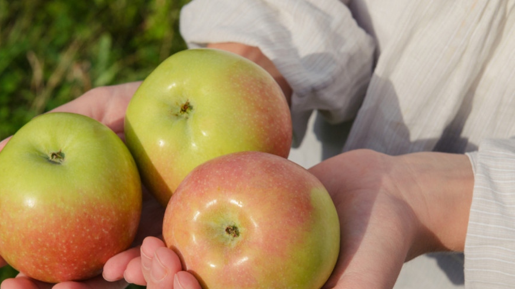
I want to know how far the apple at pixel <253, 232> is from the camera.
Close to 32.9 centimeters.
